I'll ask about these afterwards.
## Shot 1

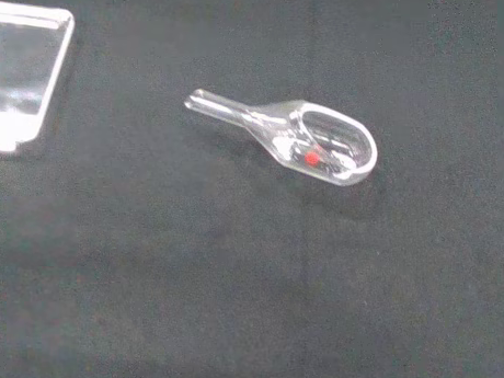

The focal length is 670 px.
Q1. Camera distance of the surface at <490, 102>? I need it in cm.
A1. 40.4 centimeters.

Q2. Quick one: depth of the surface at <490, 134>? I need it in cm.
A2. 38.9 centimeters.

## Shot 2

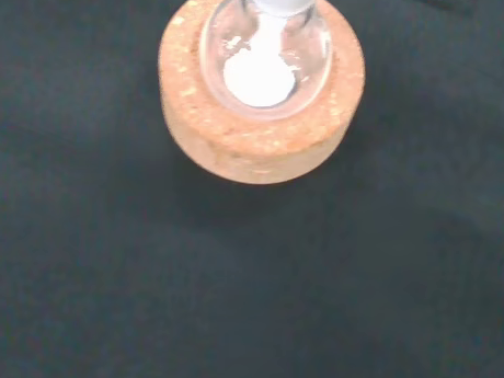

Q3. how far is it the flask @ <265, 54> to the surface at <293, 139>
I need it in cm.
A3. 3.3 centimeters.

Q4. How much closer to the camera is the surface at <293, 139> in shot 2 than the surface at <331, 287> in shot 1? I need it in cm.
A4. 7.5 centimeters.

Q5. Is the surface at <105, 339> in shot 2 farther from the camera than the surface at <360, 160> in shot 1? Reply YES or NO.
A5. NO.

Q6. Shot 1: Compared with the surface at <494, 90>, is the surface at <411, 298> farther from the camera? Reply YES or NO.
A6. NO.

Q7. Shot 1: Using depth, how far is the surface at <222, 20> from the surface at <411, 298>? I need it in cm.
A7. 21.2 centimeters.

